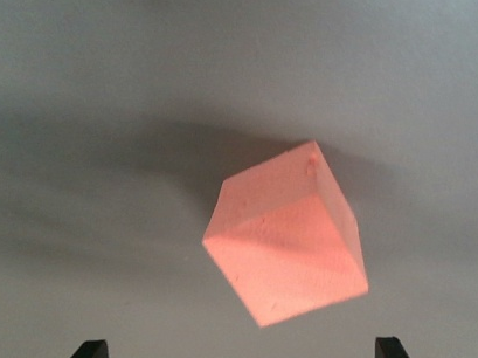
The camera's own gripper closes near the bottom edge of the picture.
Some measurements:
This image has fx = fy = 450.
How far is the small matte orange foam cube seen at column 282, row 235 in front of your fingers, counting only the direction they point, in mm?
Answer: 46 mm
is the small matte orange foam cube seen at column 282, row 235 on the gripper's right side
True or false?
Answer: true
